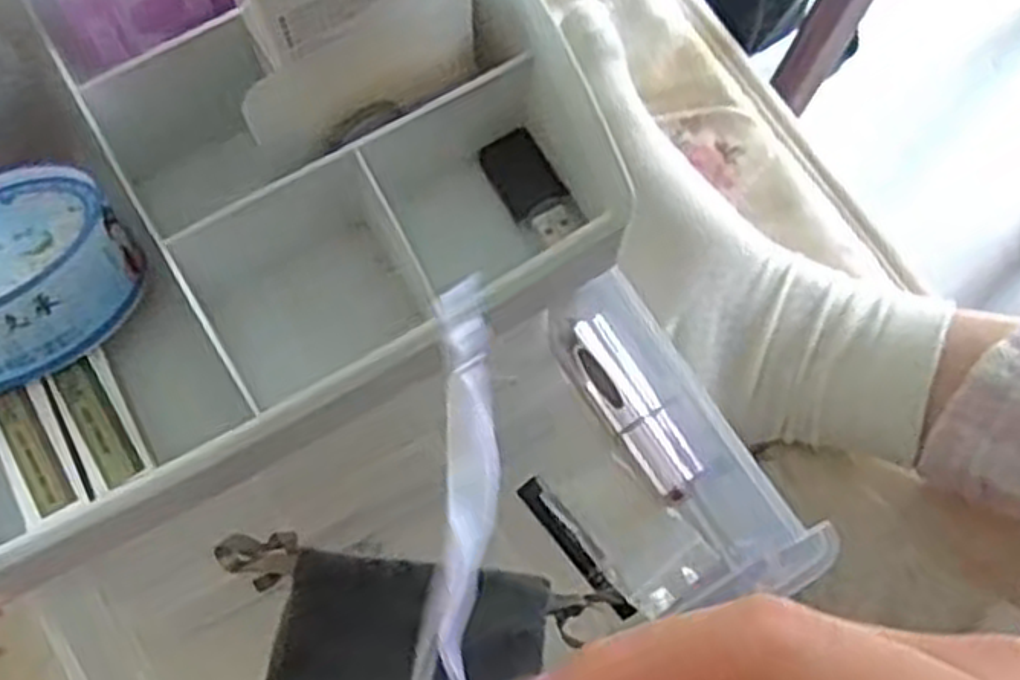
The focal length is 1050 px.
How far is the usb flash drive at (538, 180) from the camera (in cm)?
34.6
